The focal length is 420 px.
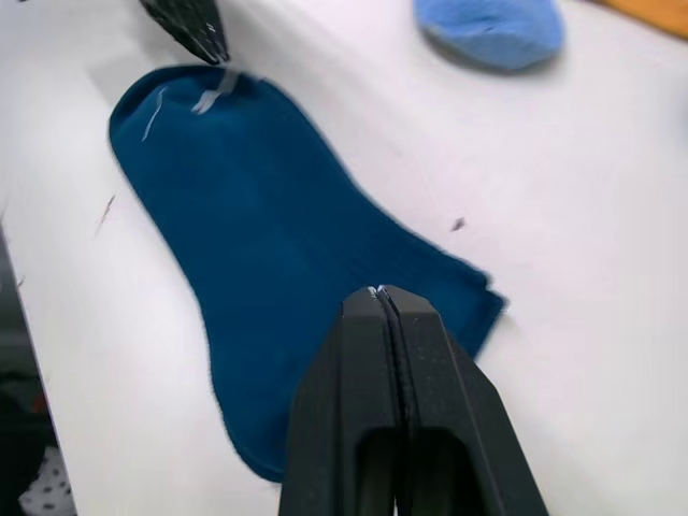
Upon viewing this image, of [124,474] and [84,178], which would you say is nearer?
[124,474]

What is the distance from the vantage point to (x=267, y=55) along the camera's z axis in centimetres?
23.0

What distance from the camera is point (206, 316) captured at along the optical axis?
0.505 ft

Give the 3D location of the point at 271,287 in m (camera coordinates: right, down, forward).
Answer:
(-0.027, 0.011, 0.156)

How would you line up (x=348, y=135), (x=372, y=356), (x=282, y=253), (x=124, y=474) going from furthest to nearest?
(x=348, y=135) → (x=282, y=253) → (x=124, y=474) → (x=372, y=356)

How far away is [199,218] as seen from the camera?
17.3cm

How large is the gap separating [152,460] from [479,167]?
16.8cm

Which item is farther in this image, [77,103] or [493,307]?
[77,103]

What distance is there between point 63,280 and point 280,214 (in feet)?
0.303

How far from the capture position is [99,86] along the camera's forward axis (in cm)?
23.0

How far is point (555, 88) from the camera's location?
0.207 metres

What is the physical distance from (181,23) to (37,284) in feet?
0.404

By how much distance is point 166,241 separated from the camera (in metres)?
0.172

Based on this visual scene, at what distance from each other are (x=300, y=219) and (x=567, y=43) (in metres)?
0.180

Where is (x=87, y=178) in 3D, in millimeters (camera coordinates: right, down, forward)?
(-122, -38, 197)

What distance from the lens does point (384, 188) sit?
18.0cm

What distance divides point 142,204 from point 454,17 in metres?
0.191

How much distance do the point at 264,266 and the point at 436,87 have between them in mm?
128

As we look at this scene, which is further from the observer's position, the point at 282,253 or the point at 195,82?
the point at 195,82

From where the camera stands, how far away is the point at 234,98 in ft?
0.680

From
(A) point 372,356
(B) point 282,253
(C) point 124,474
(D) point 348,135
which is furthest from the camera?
(D) point 348,135

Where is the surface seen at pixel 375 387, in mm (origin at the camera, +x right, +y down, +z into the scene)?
(4, 19, 60)

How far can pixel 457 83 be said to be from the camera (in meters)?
0.211
